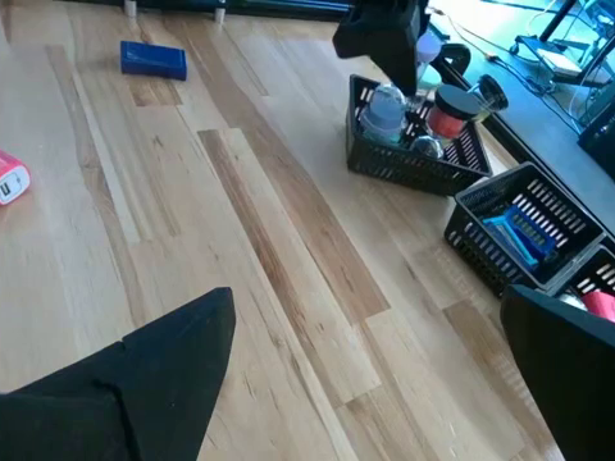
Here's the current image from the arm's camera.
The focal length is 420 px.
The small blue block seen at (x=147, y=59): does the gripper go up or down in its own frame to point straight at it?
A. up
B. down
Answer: A.
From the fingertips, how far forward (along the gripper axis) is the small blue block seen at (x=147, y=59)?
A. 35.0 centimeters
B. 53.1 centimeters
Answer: A.
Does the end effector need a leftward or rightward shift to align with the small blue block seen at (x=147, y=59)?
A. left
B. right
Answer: A.
